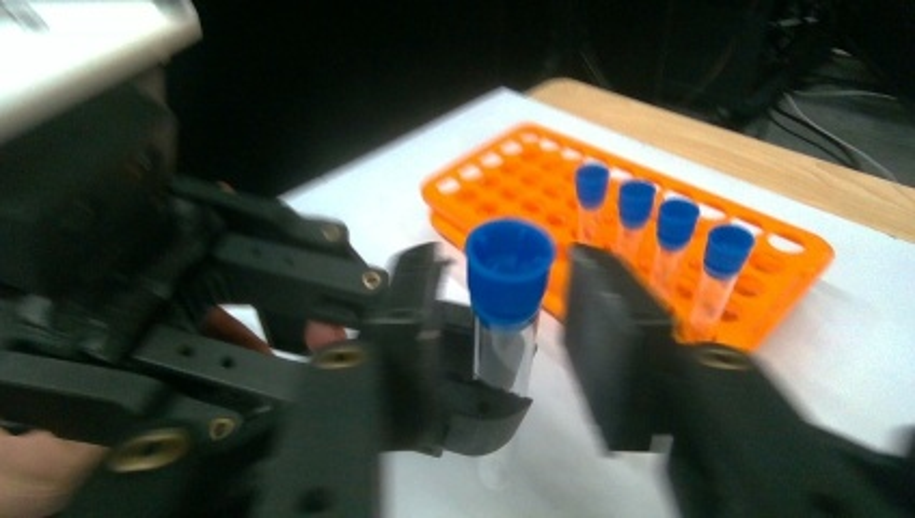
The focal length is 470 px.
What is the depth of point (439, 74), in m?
1.255
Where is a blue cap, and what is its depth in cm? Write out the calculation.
Pixel: (510, 249)
Endpoints: (509, 219), (509, 324)
Span in pixels = 324 - 219 = 105 px
Real span ≈ 1.6 cm
Depth = focal length · real span / span in pixels = 470 · 1.6 / 105 = 7.2 cm
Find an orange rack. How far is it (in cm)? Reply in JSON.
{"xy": [510, 180], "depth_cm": 35.2}
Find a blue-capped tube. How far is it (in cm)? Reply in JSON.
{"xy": [732, 242], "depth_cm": 18.1}
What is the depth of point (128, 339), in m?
0.083
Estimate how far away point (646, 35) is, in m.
1.423
